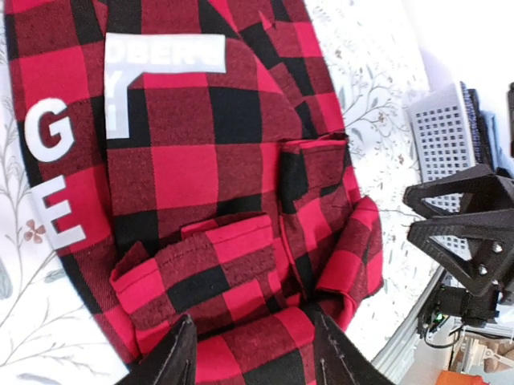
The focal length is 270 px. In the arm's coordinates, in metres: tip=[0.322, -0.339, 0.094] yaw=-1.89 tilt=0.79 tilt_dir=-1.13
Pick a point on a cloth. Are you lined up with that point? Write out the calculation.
Cloth: pixel (154, 200)
Going straight down, the gripper lands at: (183, 283)
Offset right in the picture ≈ -0.017 m
Offset up in the picture ≈ 0.049 m
Picture right, in the arm's axes = (cos(yaw), sin(yaw)) = (cos(-1.89), sin(-1.89)) = (-0.314, -0.949)
Picture up, in the arm's axes = (-sin(yaw), cos(yaw)) = (0.949, -0.314)
Move = offset right · picture right + offset up · picture up = -0.017 · (-0.314, -0.949) + 0.049 · (0.949, -0.314) = (0.052, 0.001) m
Target = tip + move = (0.322, -0.339) + (0.052, 0.001) = (0.374, -0.338) m
Length of the move = √(0.052² + 0.001²) = 0.052 m
Lined up (within 0.02 m)? 0.052 ≥ 0.02, so no
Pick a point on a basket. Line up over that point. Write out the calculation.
Basket: pixel (439, 123)
Going straight down, the gripper lands at: (183, 283)
Offset right in the picture ≈ 0.360 m
Offset up in the picture ≈ 0.164 m
Picture right, in the arm's axes = (cos(yaw), sin(yaw)) = (cos(-1.89), sin(-1.89)) = (-0.314, -0.949)
Picture up, in the arm's axes = (-sin(yaw), cos(yaw)) = (0.949, -0.314)
Move = offset right · picture right + offset up · picture up = 0.360 · (-0.314, -0.949) + 0.164 · (0.949, -0.314) = (0.043, -0.393) m
Target = tip + move = (0.322, -0.339) + (0.043, -0.393) = (0.365, -0.732) m
Length of the move = √(0.043² + (-0.393)²) = 0.395 m
Lined up to begin with (within 0.02 m)? 0.395 ≥ 0.02, so no
